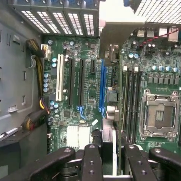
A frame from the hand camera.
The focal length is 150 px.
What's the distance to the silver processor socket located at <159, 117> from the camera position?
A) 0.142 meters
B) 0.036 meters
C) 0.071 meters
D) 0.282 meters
D)
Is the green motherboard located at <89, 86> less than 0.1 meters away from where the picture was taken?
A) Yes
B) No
B)
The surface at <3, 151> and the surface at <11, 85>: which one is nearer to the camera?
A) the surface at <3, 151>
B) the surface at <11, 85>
A)
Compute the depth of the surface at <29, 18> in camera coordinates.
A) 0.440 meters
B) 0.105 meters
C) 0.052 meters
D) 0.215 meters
D)
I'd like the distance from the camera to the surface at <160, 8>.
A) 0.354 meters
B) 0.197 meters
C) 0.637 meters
B)
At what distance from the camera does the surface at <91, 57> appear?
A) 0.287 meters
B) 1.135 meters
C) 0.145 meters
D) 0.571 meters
A)
